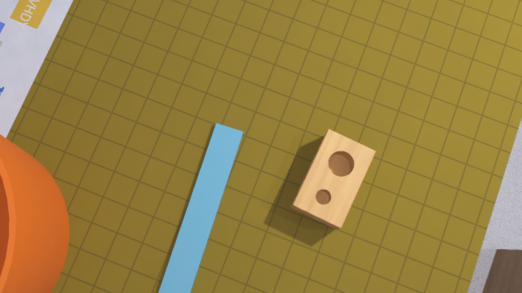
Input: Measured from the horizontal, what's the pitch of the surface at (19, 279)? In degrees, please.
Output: 86°.
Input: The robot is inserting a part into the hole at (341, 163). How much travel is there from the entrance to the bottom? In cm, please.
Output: 1.9 cm.
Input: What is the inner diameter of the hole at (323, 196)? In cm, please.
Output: 1.2 cm.
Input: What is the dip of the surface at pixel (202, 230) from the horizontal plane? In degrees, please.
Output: 0°.
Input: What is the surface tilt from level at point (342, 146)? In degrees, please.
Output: 1°.
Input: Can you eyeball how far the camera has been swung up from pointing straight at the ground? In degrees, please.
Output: 10°.
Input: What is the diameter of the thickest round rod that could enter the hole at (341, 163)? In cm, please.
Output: 2.1 cm.
